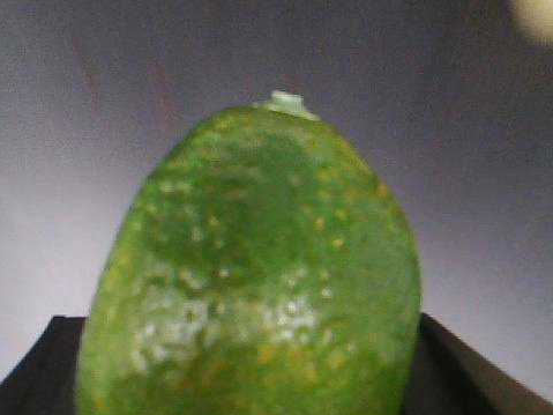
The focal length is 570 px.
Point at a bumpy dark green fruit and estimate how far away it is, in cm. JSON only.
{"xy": [251, 334], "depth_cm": 7.5}
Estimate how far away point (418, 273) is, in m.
0.096
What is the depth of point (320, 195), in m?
0.086
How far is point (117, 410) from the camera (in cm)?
7.7
